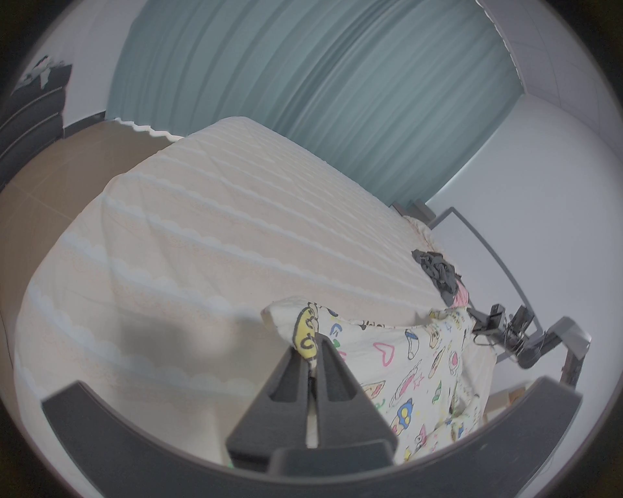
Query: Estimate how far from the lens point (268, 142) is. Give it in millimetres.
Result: 618 mm.
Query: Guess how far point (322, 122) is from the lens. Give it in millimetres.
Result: 1074 mm.
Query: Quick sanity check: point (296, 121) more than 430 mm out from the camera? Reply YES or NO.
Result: YES.
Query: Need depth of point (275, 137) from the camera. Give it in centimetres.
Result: 75.4 cm.
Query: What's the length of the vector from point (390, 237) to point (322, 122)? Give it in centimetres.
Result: 100.7 cm.
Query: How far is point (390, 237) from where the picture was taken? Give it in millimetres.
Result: 696 mm.
